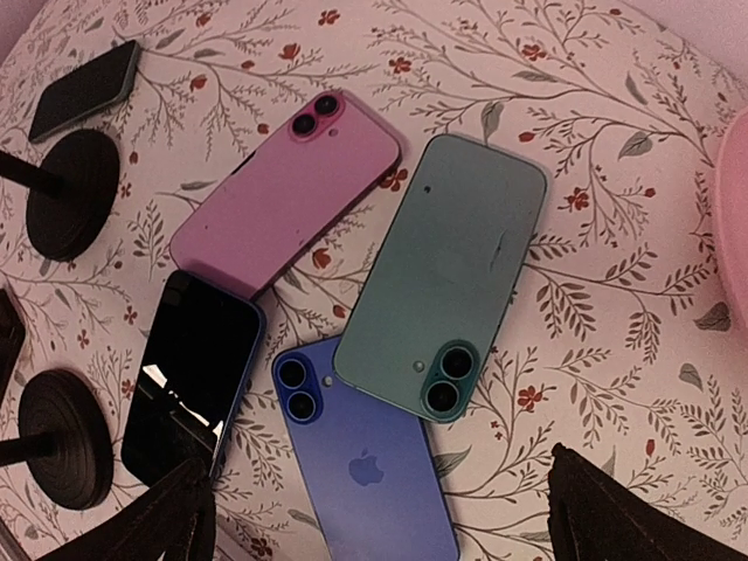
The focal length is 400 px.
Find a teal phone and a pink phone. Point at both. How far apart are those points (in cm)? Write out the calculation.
Teal phone: pixel (424, 321), depth ≈ 19.3 cm
Pink phone: pixel (320, 163), depth ≈ 22.0 cm
Offset across the image ≈ 10.3 cm
Depth offset = 22.0 − 19.3 = 2.7 cm
Straight-line distance = √(offset across the image² + depth offset²) = √(10.3² + 2.7²) = 10.6 cm
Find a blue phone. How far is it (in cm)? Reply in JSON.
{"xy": [362, 449], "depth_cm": 19.4}
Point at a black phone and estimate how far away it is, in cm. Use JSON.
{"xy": [206, 332], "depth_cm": 20.8}
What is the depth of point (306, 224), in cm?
21.6
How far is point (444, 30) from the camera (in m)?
0.231
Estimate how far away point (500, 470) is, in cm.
18.9
